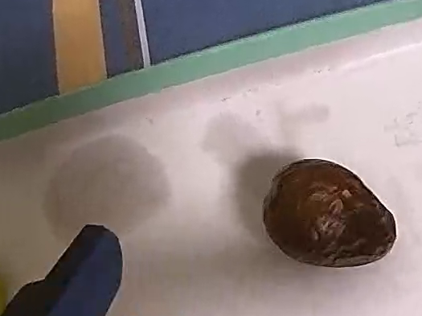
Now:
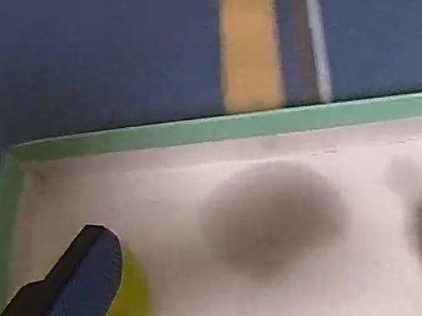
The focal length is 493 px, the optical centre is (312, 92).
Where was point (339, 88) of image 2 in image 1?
[159, 51]
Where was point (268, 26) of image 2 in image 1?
[95, 1]
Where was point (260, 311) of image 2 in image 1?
hidden
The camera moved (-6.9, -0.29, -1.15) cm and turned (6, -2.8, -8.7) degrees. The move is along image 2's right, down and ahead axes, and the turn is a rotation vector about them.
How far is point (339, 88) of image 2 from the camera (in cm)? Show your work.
Match in image 1: (159, 51)
Lens distortion: too large to triangulate
Depth ≈ 22.9 cm
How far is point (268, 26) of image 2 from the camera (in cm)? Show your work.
Match in image 1: (95, 1)
Lens distortion: too large to triangulate
Depth ≈ 24.8 cm
